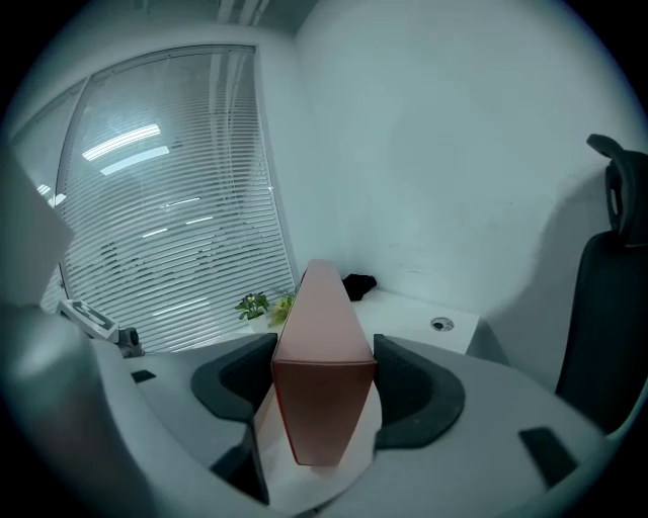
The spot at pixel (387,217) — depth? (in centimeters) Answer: It's 53.9 cm away.
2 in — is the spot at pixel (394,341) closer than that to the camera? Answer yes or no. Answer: no
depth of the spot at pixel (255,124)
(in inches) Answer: I'd estimate 21.7 in.
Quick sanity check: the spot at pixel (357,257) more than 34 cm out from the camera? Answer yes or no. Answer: yes
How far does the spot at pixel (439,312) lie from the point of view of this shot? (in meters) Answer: About 0.401 m from the camera.
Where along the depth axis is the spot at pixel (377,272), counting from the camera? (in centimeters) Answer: 65.7 cm, roughly.
